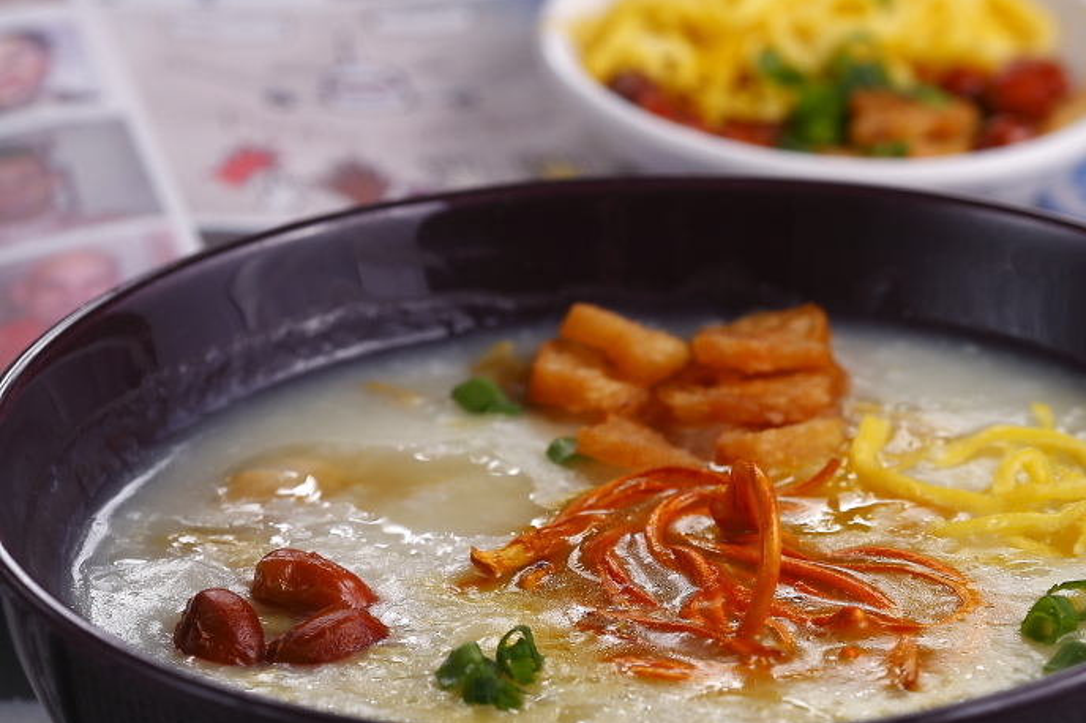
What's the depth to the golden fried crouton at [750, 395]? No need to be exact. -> 339 mm
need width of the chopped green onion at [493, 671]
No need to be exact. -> 8 mm
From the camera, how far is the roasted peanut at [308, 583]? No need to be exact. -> 298 mm
